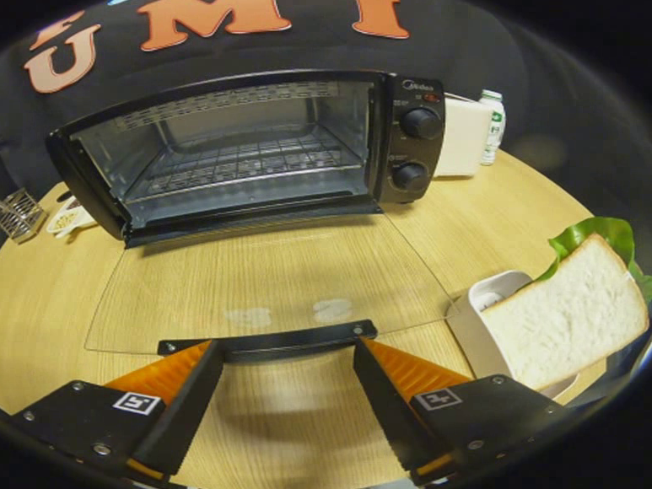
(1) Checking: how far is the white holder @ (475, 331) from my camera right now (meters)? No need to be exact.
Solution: 0.17 m.
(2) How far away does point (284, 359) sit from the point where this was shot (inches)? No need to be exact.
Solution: 7 in.
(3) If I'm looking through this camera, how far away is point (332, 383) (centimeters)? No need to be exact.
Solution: 18 cm.
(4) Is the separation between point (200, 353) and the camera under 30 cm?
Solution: Yes.
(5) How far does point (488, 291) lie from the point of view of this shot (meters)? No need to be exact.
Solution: 0.21 m.
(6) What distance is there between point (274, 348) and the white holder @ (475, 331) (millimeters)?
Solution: 140 mm.
